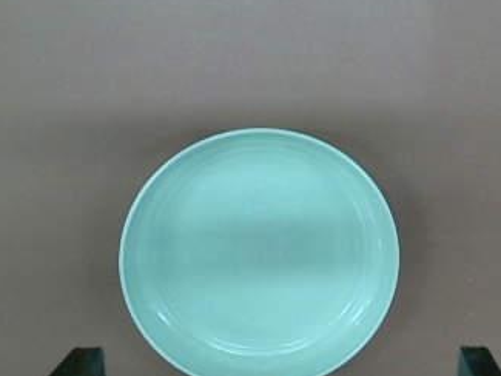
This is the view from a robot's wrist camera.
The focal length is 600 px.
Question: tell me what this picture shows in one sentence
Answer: an empty, shiny turquoise plate sits on a plain grayish-brown surface, with two dark gripper tips at the bottom corners.

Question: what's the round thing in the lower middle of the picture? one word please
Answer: plate

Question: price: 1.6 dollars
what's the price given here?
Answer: the price is 1.6 dollars.

Question: Sideways, where's the green plate at (259,261) compared to the fingertips? Tell me briefly.
Answer: Just about 3.6 centimeters to the left.

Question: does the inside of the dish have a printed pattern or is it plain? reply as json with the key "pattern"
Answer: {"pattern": "plain"}

Question: In this picture, how far from the camera is the green plate at (259,261)? Tell me briefly.
Answer: Around 44.6 centimeters.

